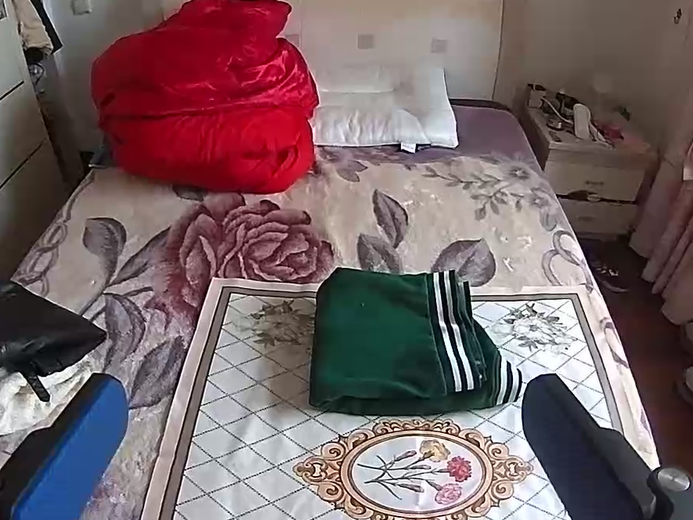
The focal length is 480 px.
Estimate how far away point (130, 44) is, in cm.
114.5
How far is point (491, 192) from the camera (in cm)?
117.2
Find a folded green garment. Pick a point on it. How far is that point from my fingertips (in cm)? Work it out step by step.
Where the fingertips would meet: pixel (316, 361), depth ≈ 13.1 cm
Folded green garment: pixel (409, 351), depth ≈ 75.7 cm
Ahead = object depth − fingertip depth = 75.7 − 13.1 = 62.6 cm
Right of the fingertips ≈ 15.0 cm
Down from the fingertips ≈ 15.3 cm
Distance = √(ahead² + right² + down²) = √(62.6² + 15.0² + 15.3²) = 66.2 cm
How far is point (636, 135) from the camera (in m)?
1.434
